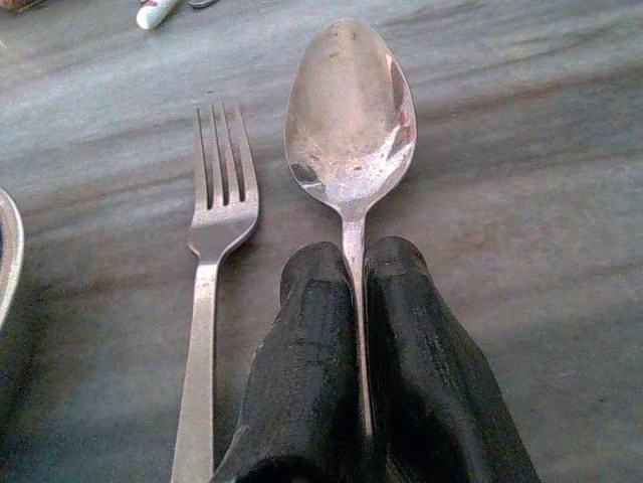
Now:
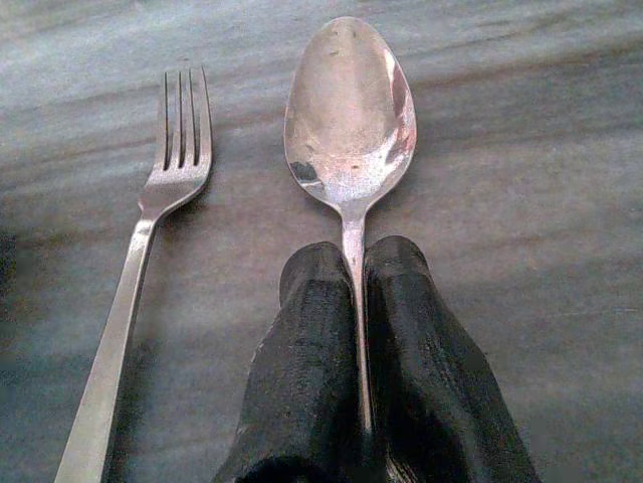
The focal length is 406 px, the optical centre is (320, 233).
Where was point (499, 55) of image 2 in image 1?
[543, 73]
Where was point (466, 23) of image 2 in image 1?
[501, 42]
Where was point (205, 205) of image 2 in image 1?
[253, 244]
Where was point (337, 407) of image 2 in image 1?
on the gripper
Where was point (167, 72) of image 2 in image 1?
[197, 106]
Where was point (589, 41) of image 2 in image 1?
[636, 53]
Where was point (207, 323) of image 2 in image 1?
hidden
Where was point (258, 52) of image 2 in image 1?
[286, 81]
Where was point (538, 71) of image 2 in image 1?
[587, 87]
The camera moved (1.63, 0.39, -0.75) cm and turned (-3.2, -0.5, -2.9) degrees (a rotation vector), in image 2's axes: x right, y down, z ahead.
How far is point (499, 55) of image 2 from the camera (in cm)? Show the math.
Same point in image 1: (543, 73)
Lens distortion: small
Without the rotation = (543, 73) rotated by (3.2, 0.5, 2.9) degrees = (562, 57)
Disparity in x = 562 - 499 = 63 px
Pixels from centre = 562 - 320 = 242 px
Depth = (focal length * move right - pixels from centre * move ahead) / disparity = (406 * 1.63 - 242 * (-0.75)) / 63 = (661.78 - (-181.5)) / 63 = 843.28 / 63 = 13.4 cm
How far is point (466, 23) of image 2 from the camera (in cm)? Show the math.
Same point in image 1: (501, 42)
Lens distortion: small
Without the rotation = (501, 42) rotated by (3.2, 0.5, 2.9) degrees = (521, 23)
Disparity in x = 521 - 466 = 55 px
Pixels from centre = 521 - 320 = 201 px
Depth = (focal length * move right - pixels from centre * move ahead) / disparity = (406 * 1.63 - 201 * (-0.75)) / 55 = (661.78 - (-150.75)) / 55 = 812.53 / 55 = 14.8 cm
